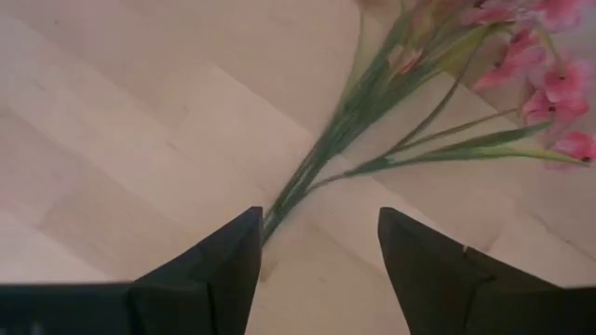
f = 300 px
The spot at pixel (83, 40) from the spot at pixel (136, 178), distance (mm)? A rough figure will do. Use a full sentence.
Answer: distance from the spot at pixel (83, 40) to the spot at pixel (136, 178) is roughly 91 millimeters
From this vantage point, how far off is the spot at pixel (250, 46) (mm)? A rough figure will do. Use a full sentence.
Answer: The photo places the spot at pixel (250, 46) at a depth of 195 millimeters.
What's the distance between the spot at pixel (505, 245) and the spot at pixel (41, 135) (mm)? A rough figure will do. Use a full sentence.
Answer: The distance separating the spot at pixel (505, 245) and the spot at pixel (41, 135) is roughly 305 millimeters.
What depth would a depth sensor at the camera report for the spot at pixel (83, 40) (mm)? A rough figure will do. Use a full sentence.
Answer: The photo places the spot at pixel (83, 40) at a depth of 184 millimeters.
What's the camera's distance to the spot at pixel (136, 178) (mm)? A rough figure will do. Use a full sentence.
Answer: Relative to the camera, the spot at pixel (136, 178) sits at a depth of 183 millimeters.
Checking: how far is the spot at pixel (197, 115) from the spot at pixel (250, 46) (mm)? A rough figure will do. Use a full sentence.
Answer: The estimated distance from the spot at pixel (250, 46) to the spot at pixel (197, 115) is 56 millimeters.
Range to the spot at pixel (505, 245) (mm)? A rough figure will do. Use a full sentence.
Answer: Measured from the camera, the spot at pixel (505, 245) is 206 millimeters away.
